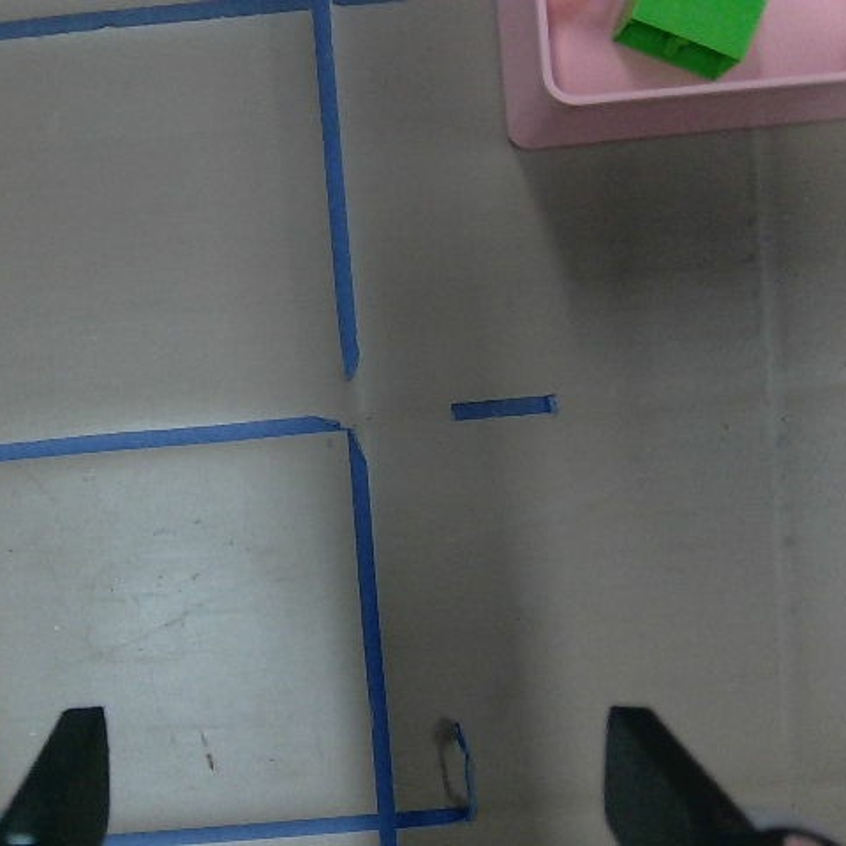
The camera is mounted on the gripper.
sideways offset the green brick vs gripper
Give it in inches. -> 7.9 in to the right
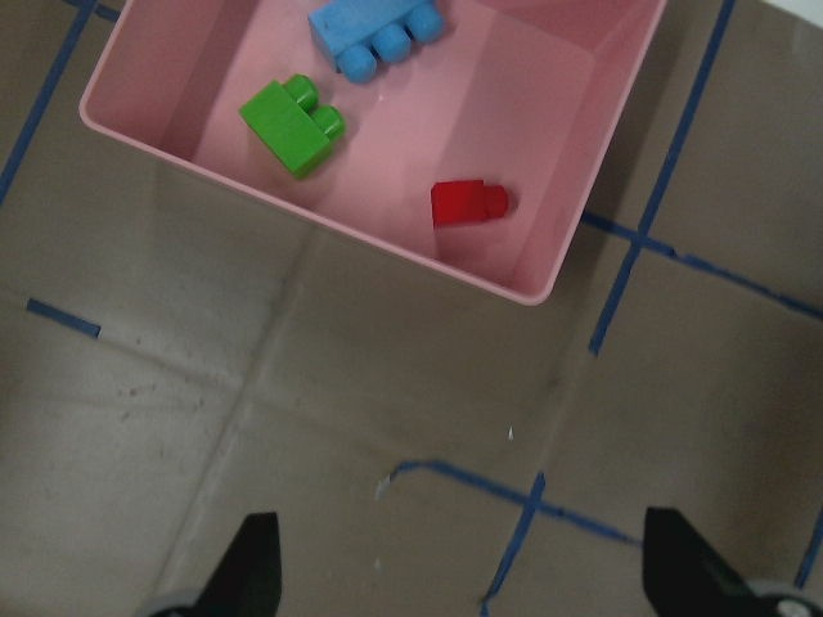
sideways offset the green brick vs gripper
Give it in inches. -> 4.0 in to the left
